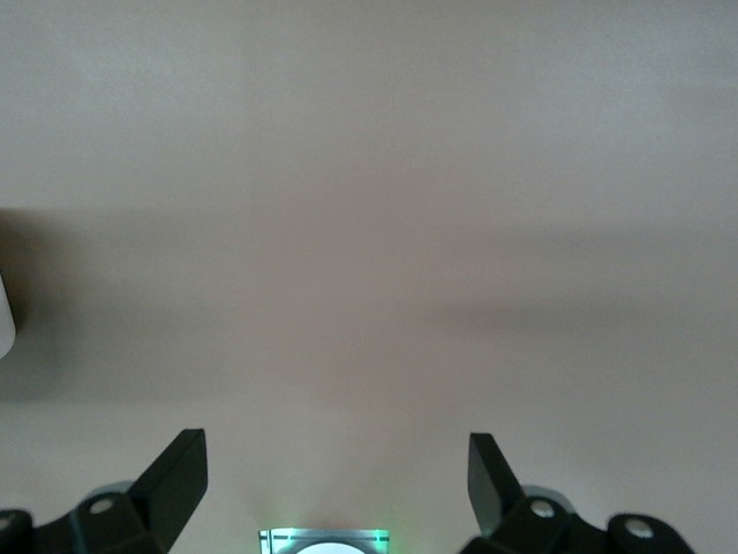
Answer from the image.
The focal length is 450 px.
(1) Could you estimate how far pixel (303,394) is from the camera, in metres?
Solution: 0.590 metres
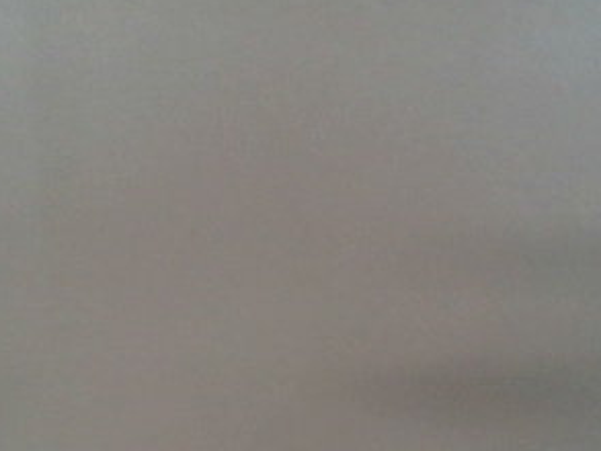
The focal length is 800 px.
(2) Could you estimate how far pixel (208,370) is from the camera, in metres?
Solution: 0.537 metres
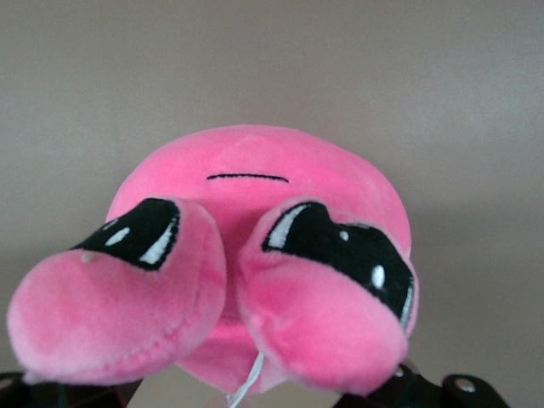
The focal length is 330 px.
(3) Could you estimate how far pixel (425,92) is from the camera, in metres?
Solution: 0.263 metres
